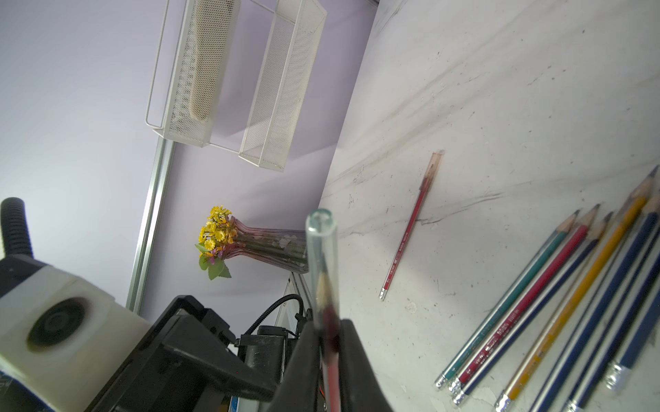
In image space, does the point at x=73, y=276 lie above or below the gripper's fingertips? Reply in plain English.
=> The point at x=73, y=276 appears above the gripper's fingertips in the 2D image.
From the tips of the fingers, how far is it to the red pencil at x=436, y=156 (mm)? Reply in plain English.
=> Approximately 262 mm.
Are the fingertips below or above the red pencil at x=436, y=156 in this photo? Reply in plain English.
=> The fingertips appear below the red pencil at x=436, y=156 in the photo.
